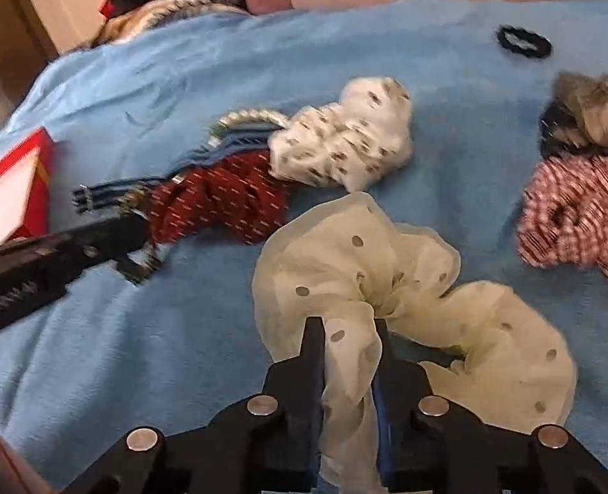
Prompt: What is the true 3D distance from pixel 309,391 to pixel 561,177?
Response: about 15.2 centimetres

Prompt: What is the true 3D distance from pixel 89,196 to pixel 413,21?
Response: about 36.8 centimetres

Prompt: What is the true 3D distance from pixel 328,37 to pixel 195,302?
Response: about 32.0 centimetres

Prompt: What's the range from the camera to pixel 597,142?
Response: about 14.8 centimetres

